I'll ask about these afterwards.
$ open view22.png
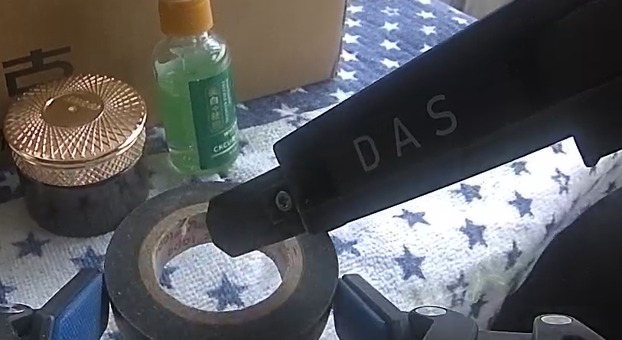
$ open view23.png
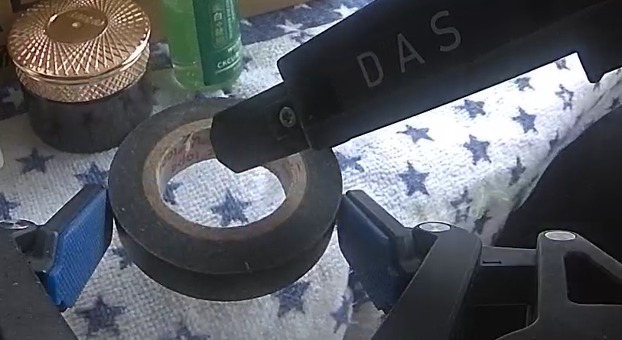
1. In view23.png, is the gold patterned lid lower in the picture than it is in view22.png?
no
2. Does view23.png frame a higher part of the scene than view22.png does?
no
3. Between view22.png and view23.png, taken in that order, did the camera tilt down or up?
down
